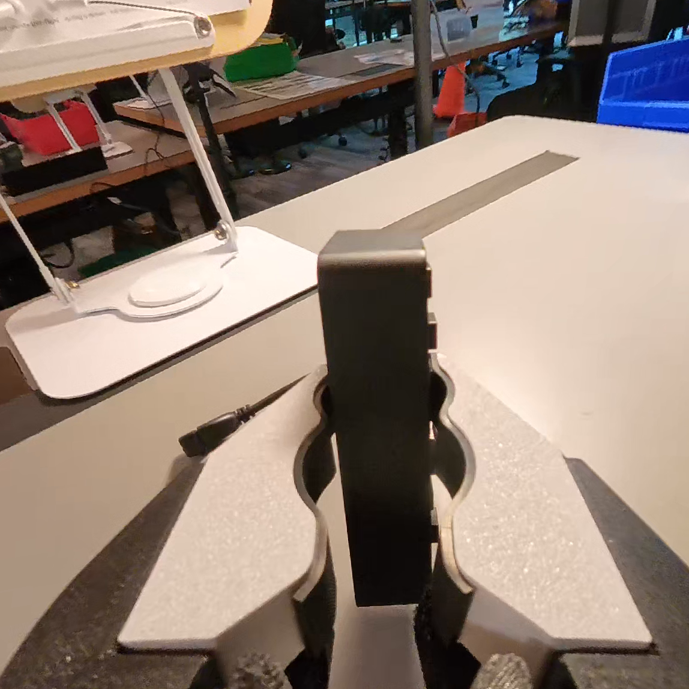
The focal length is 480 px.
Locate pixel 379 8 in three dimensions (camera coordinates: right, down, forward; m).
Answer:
(0.379, -3.044, 5.006)

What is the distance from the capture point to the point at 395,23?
196.53 inches

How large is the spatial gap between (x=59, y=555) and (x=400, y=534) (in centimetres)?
17.5

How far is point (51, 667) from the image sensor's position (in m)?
0.058

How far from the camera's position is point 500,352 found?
0.292 metres

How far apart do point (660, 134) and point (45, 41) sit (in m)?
0.610

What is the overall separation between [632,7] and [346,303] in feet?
6.487

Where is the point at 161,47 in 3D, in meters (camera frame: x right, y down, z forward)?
(-0.121, -0.196, 0.375)

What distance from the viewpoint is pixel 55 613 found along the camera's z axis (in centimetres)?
6.5

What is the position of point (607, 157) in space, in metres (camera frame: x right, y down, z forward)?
(0.291, -0.197, 0.542)

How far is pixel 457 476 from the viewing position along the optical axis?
9.4cm

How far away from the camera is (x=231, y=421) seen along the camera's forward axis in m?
0.252

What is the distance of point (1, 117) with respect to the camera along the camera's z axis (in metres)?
1.795

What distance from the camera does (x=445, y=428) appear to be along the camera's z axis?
0.331ft

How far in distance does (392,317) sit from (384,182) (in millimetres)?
498

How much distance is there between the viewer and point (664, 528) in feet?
0.588
